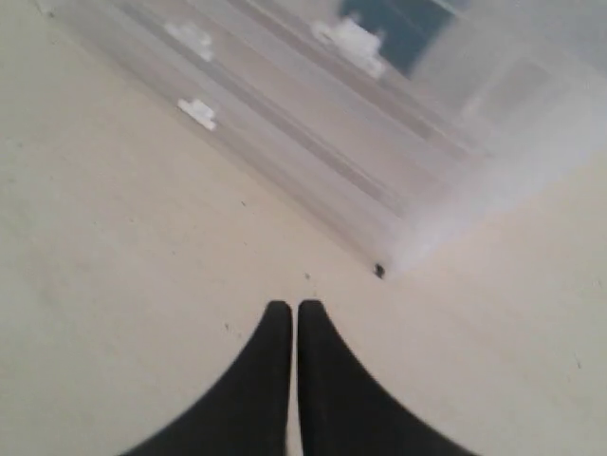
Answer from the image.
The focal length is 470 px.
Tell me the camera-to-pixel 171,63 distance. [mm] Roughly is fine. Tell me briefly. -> Pixel 171,63 sits about 349 millimeters away.
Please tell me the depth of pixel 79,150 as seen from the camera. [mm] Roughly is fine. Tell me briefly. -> 336 millimeters or so.
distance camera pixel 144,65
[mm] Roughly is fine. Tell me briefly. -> Depth: 362 millimeters.
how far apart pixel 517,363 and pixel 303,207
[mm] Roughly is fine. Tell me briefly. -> The distance is about 176 millimeters.
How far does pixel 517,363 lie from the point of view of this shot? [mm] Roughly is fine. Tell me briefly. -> 310 millimeters from the camera.
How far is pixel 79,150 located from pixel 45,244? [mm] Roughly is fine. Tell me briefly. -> I'd say 71 millimeters.
